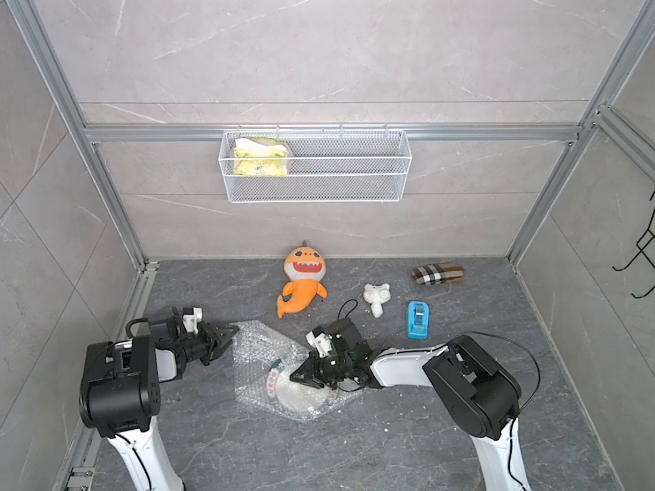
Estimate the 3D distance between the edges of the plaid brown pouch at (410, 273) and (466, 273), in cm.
17.0
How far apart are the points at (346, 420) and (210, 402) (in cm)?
32.5
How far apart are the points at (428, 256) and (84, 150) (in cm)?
99.9
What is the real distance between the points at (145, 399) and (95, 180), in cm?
72.1
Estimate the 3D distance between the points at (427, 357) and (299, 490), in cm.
41.7
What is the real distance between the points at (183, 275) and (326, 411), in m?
0.61
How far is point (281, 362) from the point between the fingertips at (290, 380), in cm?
4.9
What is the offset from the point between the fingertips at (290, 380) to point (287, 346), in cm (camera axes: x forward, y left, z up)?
1.7, 0.9, 8.0
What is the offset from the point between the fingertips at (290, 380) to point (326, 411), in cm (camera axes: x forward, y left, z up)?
-5.5, -8.3, -6.0
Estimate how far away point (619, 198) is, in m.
0.86
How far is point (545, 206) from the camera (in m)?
1.08
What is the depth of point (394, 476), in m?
0.82
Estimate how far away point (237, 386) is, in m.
0.95
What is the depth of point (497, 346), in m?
1.03
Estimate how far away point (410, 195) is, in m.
1.08
